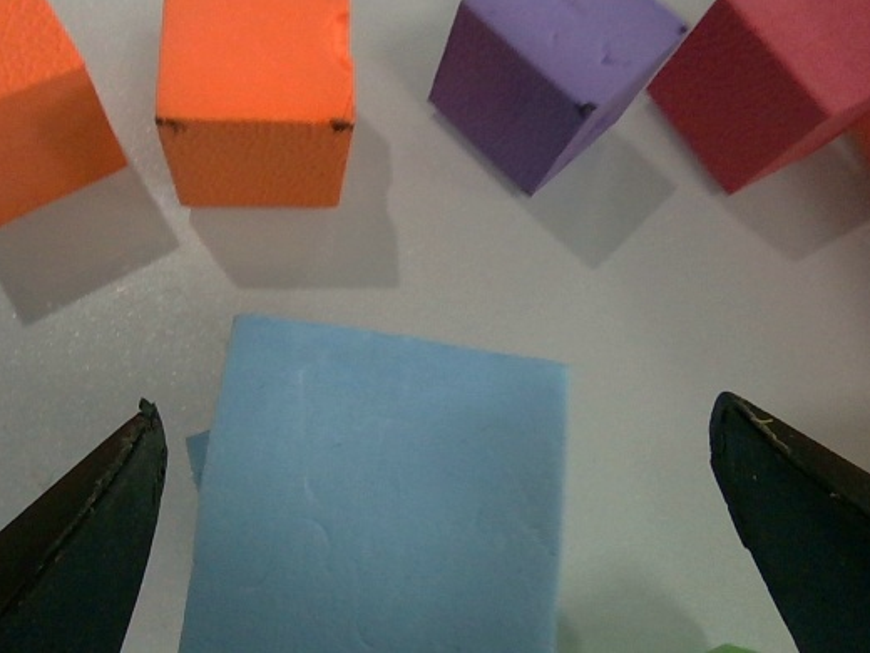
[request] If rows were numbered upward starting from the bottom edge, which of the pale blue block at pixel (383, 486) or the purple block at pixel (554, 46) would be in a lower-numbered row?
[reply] The pale blue block.
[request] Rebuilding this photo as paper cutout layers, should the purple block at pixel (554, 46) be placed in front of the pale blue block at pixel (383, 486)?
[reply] No.
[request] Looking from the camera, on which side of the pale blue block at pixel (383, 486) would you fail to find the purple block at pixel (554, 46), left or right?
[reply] Left.
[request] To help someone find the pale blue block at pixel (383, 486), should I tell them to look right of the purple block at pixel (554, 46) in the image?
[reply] No.
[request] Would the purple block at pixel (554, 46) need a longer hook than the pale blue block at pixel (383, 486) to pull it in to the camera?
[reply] Yes.
